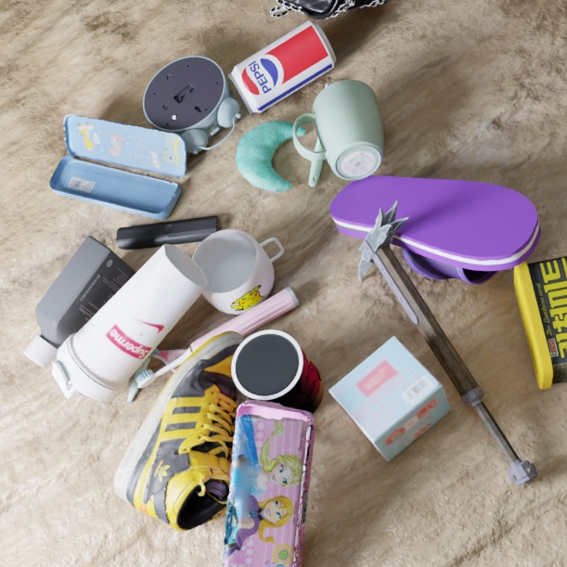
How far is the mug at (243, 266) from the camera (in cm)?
105.5
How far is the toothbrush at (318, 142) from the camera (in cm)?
111.4
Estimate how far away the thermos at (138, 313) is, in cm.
102.8
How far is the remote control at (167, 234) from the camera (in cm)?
114.4
